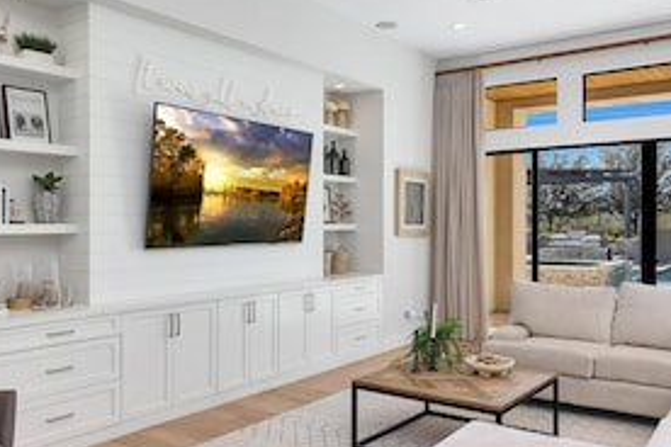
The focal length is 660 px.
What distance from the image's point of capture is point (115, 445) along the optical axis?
12.9ft

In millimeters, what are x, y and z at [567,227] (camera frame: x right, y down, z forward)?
(2476, 43, 7098)

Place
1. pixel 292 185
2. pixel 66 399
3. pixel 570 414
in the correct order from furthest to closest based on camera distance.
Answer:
pixel 292 185
pixel 570 414
pixel 66 399

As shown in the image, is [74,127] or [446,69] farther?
[446,69]

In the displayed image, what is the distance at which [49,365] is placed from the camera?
3.71 metres

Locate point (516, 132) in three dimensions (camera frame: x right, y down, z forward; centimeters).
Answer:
(197, -99, 725)

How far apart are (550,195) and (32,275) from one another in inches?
207

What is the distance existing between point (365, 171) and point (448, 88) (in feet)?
4.87

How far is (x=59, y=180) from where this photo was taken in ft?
13.9

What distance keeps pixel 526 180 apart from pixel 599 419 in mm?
3594

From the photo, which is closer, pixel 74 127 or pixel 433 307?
pixel 74 127

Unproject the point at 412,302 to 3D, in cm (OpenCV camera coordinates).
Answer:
(85, 89, 738)

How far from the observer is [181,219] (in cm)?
473

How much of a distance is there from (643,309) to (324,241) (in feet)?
10.1

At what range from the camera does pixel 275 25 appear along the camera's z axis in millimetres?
5397

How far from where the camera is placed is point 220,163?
4985 millimetres

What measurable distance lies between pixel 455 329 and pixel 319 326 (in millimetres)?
2044

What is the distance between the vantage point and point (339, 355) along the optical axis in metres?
6.15

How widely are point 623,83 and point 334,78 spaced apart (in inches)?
115

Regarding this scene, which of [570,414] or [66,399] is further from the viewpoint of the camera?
[570,414]

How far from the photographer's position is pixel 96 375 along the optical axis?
3.95 meters

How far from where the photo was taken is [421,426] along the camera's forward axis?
171 inches

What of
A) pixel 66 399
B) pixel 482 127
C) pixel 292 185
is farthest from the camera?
pixel 482 127
